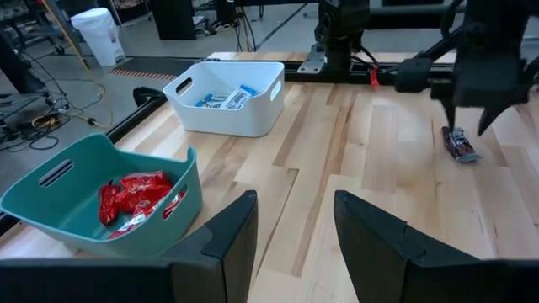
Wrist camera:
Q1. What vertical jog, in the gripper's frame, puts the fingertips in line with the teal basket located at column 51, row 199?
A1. 12.0cm down.

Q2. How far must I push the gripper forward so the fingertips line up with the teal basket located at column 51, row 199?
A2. 21.3cm.

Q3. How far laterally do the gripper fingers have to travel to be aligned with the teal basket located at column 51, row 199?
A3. 29.8cm left.

